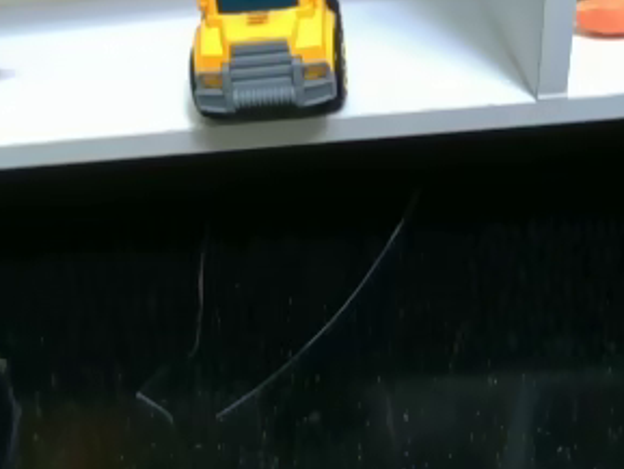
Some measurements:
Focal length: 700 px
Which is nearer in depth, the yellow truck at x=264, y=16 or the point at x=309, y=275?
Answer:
yellow truck at x=264, y=16
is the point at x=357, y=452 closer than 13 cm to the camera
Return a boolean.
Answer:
False
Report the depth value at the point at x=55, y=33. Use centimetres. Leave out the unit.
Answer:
40.8
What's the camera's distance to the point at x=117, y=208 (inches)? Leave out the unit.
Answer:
16.9
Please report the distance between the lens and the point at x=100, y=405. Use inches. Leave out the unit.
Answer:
11.9
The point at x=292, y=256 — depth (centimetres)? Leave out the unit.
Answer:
37.4
